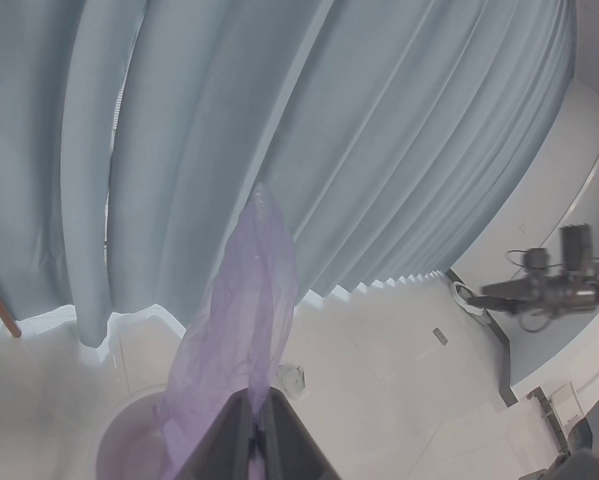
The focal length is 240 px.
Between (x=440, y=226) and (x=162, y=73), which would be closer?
(x=162, y=73)

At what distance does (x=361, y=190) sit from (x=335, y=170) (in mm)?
167

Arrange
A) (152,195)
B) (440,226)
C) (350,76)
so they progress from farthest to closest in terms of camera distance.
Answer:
1. (440,226)
2. (350,76)
3. (152,195)

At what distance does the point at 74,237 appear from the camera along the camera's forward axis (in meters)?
0.220

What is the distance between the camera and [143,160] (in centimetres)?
29.0

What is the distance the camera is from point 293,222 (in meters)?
0.539

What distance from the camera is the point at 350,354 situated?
0.819m

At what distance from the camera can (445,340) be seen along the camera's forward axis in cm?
125.9

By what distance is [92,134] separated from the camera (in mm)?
187

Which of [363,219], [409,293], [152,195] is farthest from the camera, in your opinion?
[409,293]

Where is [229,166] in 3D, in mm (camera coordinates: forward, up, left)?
(355, 117, 106)

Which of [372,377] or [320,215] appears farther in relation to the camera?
[372,377]

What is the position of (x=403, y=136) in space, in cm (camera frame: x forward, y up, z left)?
(56.1, 25.7, -26.3)

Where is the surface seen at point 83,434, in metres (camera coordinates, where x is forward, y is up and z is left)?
(0.238, -0.375, 0.403)

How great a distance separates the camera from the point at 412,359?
97.6cm

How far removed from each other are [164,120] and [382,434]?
970mm

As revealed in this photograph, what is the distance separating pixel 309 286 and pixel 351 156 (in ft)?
1.380

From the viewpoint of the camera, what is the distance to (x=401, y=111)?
53.2 centimetres

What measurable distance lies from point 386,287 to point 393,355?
50.4cm

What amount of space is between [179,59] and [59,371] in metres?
0.635

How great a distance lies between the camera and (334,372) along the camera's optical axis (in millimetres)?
720

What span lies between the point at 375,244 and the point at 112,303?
0.897 m

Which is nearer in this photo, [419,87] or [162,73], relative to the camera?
[162,73]
